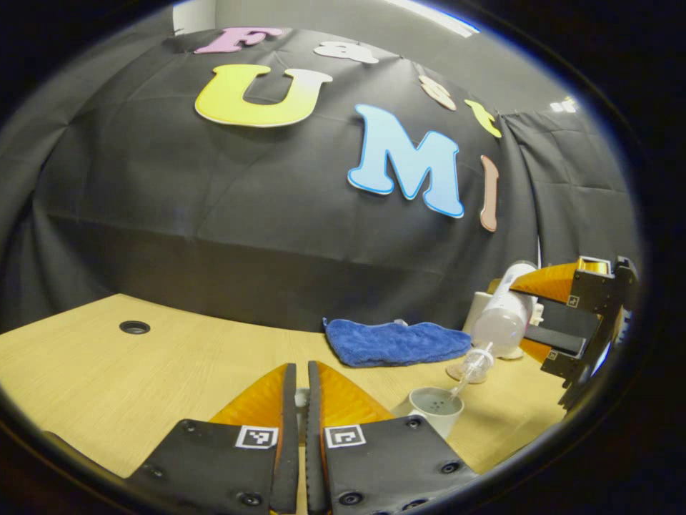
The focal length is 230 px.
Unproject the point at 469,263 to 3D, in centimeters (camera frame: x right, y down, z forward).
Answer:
(39.9, 1.8, 63.9)

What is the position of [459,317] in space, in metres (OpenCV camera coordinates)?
(0.384, 0.210, 0.643)

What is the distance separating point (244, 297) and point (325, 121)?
0.516 metres

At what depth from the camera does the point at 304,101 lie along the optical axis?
0.441 meters

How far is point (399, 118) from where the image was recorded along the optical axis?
56.0 cm

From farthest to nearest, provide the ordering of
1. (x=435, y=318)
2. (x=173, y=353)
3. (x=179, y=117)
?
1. (x=435, y=318)
2. (x=179, y=117)
3. (x=173, y=353)

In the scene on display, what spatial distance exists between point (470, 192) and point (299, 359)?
71.8cm

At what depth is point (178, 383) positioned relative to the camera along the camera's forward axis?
16.6 cm

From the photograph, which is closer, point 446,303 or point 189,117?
point 189,117

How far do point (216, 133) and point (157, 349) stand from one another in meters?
0.499

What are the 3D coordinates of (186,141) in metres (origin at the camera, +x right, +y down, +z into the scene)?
(-0.327, -0.301, 0.355)

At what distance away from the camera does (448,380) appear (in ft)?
1.051

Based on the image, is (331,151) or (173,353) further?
(331,151)

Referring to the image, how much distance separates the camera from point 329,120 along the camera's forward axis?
1.588 feet

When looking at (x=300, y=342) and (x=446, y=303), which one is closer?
(x=300, y=342)

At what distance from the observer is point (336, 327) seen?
0.462 m

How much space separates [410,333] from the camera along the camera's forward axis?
50.6 cm

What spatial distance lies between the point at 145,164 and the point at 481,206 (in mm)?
967

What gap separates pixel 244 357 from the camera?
289mm

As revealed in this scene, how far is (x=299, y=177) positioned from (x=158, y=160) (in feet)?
1.080

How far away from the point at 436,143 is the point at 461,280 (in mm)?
480

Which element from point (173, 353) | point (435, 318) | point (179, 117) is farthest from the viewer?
point (435, 318)

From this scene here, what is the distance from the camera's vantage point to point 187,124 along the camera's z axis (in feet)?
1.141
